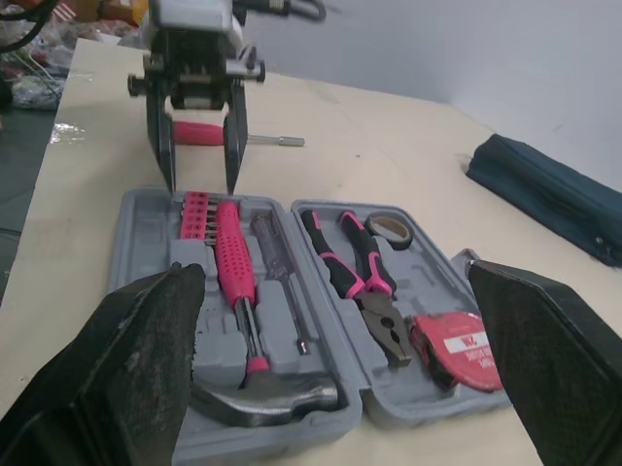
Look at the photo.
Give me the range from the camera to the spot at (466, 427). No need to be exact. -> 0.22 m.
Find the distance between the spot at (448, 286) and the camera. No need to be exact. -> 0.30 m.
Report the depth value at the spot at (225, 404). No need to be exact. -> 0.18 m.
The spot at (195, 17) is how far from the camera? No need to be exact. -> 0.19 m.
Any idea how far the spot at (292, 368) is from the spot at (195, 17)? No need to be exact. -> 0.19 m.
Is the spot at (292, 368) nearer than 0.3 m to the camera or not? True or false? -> True.
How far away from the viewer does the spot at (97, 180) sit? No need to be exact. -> 0.32 m.
